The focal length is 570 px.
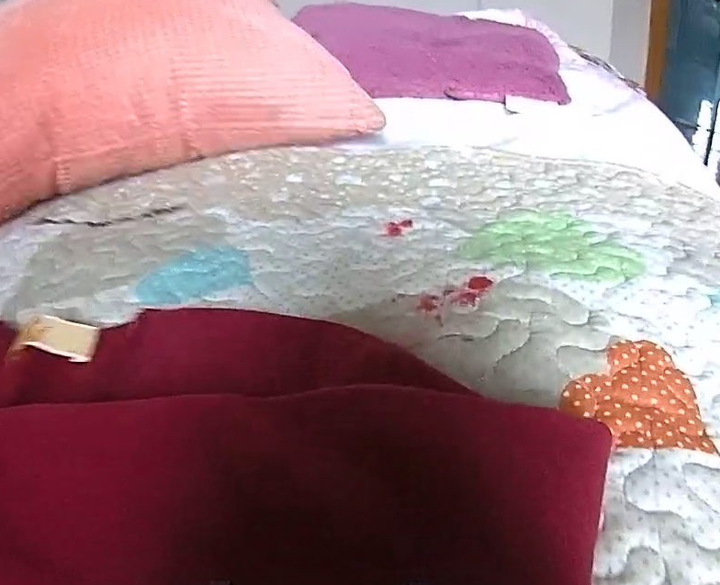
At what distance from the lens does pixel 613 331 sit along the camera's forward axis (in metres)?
0.214

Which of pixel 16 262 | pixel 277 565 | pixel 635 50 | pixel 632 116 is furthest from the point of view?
pixel 635 50

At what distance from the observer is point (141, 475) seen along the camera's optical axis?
15.2cm

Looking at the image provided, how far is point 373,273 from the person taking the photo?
0.262 m

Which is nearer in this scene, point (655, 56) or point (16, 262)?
point (16, 262)

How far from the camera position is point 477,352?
0.207 metres

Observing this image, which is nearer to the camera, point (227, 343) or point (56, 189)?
point (227, 343)

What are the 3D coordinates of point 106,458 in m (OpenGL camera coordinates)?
(-0.079, -0.049, -0.157)

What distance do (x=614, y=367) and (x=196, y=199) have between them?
0.265 m

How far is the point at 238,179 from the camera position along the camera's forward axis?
14.71 inches

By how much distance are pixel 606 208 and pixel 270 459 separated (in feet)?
0.837

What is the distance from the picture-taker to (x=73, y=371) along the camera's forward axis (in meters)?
0.219

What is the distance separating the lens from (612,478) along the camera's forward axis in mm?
161

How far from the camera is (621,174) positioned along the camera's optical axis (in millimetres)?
369

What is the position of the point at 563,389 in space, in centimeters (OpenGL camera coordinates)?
(7.3, -3.1, -19.2)

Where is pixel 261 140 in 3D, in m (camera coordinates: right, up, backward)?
(-0.069, 0.115, -0.408)

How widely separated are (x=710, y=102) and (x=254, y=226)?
2.871 metres

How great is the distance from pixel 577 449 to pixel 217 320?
5.81 inches

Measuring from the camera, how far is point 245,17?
40.3 cm

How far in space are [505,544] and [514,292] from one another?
125mm

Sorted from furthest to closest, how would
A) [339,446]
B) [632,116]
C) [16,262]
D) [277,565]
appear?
[632,116] → [16,262] → [339,446] → [277,565]

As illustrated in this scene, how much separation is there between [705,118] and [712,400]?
9.436 ft

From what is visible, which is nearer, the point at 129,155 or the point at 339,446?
the point at 339,446
